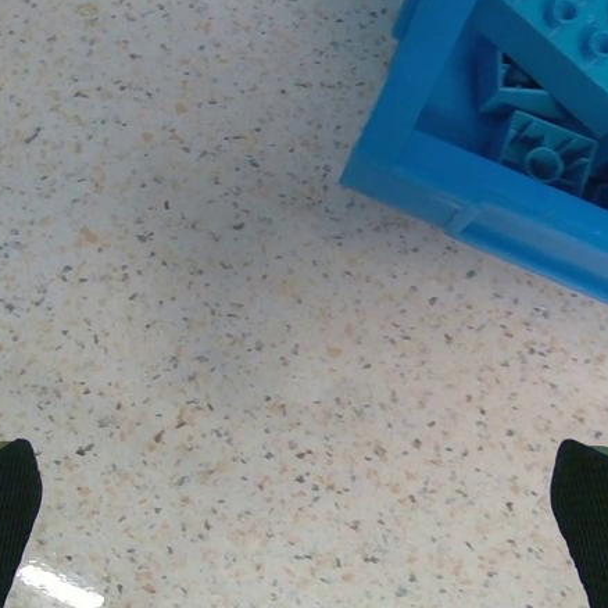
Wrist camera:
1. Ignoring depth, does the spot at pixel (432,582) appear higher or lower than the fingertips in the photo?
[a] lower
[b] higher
[a]
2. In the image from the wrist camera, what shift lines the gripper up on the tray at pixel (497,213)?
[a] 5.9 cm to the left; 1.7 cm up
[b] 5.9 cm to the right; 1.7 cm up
[b]
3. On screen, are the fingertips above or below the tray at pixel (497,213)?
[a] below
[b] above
[a]
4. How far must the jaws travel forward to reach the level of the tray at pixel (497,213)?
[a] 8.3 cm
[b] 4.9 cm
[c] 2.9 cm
[a]
